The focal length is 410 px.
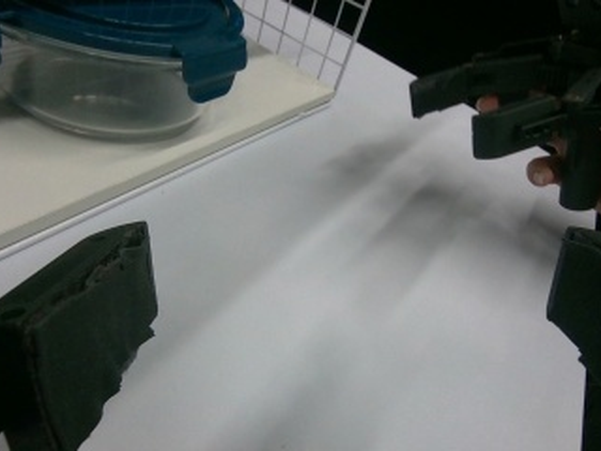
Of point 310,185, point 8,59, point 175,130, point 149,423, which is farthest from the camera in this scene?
point 310,185

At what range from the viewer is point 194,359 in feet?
0.586

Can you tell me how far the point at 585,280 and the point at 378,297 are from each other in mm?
162

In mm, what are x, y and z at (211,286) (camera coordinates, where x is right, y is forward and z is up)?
(-45, 208, -31)

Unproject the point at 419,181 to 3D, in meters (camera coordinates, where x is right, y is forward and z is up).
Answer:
(0.102, 0.344, 0.038)

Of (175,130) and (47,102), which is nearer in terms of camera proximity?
(47,102)

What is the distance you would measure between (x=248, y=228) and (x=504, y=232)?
21.2cm

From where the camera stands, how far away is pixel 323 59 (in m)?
0.455

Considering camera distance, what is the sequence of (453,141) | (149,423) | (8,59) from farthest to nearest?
1. (453,141)
2. (8,59)
3. (149,423)

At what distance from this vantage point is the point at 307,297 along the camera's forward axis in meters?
0.220

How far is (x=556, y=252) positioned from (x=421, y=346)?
0.612 ft

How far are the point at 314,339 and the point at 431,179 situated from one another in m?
0.206

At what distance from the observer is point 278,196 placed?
0.898 ft

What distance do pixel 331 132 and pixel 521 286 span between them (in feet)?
0.637

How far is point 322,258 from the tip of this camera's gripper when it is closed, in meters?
0.132

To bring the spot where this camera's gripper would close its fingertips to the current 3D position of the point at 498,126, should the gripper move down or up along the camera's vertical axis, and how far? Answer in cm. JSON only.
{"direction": "up", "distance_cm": 5.5}

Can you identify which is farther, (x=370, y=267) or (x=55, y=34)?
(x=370, y=267)

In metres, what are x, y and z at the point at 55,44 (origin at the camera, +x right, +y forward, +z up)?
(-0.114, 0.192, 0.085)

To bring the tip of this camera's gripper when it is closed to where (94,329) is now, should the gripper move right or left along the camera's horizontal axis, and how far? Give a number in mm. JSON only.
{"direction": "left", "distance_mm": 47}

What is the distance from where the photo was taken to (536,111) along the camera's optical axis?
19.5cm

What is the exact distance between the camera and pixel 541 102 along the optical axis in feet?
0.638

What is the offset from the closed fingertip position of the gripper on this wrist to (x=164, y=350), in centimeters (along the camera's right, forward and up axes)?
(-7.2, 6.5, -4.7)

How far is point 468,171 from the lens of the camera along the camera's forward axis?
0.382 meters

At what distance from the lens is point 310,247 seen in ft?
0.817

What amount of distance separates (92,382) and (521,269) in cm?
30.2

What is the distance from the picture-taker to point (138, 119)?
239 mm

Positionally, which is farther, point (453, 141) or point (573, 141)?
point (453, 141)
